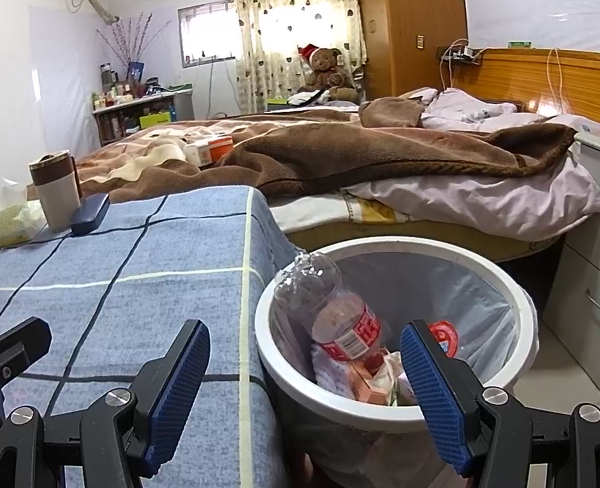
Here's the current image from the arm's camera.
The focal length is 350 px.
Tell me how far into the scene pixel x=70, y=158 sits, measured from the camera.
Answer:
Roughly 21.4 in from the viewpoint.
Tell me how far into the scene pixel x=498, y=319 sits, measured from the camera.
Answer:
Roughly 11.3 in from the viewpoint.
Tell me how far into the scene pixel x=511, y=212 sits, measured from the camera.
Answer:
Roughly 27.0 in from the viewpoint.
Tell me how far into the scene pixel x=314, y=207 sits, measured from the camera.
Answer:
Roughly 31.4 in from the viewpoint.
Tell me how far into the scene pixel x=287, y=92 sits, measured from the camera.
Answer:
Roughly 104.6 in from the viewpoint.
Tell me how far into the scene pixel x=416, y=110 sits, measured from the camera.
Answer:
Roughly 43.2 in from the viewpoint.
